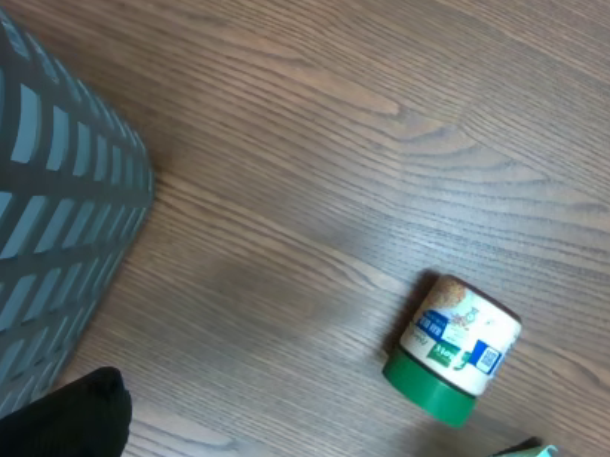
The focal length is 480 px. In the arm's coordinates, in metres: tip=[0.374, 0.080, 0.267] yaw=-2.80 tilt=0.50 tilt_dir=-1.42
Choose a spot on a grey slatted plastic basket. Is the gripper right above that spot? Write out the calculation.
Grey slatted plastic basket: at (21, 178)
Spot straight below the gripper: (327, 281)
Gap right in the image ≈ -0.104 m
Gap up in the image ≈ 0.051 m
Image right, in the arm's axes = (cos(yaw), sin(yaw)) = (cos(-2.80), sin(-2.80)) = (-0.942, -0.335)
Image up, in the arm's axes = (-sin(yaw), cos(yaw)) = (0.335, -0.942)
Move = gap right × image right + gap up × image up = -0.104 × (-0.942, -0.335) + 0.051 × (0.335, -0.942) = (0.115, -0.013) m
New position = tip + move = (0.374, 0.080) + (0.115, -0.013) = (0.489, 0.067) m
Length of the move = √(0.115² + (-0.013)²) = 0.116 m
Lined up (within 0.02 m)? 0.116 ≥ 0.02, so no
